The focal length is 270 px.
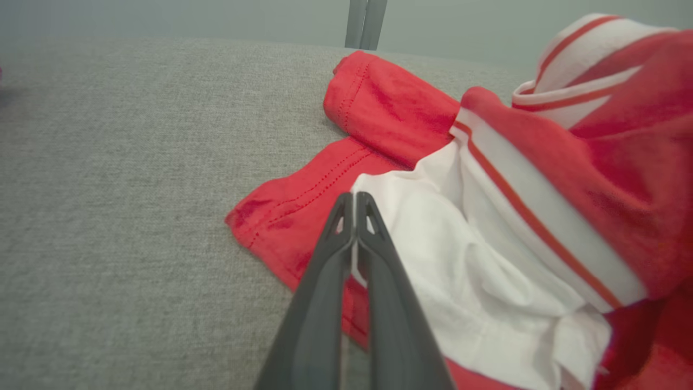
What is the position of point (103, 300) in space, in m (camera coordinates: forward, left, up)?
(0.087, 0.084, -0.039)

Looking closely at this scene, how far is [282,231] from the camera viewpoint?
102 millimetres

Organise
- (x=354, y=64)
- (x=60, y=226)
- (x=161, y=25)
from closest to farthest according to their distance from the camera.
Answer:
1. (x=60, y=226)
2. (x=354, y=64)
3. (x=161, y=25)

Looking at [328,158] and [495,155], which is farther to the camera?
[328,158]

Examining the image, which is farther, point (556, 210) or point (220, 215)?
point (220, 215)

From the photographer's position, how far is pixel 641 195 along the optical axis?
63 mm

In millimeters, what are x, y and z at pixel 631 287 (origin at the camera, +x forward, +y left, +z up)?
(77, -89, -32)

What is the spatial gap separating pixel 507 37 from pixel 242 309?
0.750m

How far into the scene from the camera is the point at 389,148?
0.463 ft

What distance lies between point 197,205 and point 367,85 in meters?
0.114

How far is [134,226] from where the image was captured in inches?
4.14

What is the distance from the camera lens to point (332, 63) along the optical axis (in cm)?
23.2

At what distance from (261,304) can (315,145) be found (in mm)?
87

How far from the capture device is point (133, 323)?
8.4cm

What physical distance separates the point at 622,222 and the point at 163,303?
0.142m

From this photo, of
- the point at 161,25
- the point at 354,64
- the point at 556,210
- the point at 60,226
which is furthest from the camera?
the point at 161,25

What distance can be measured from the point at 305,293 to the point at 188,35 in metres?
0.607

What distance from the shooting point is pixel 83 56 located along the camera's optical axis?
0.190 metres

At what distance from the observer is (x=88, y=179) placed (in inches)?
4.58

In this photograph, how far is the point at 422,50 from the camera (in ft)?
1.948

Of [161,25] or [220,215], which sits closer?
[220,215]

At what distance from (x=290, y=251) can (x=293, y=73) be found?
15.8cm

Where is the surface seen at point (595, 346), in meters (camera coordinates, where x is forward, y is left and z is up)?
(0.086, -0.086, -0.056)
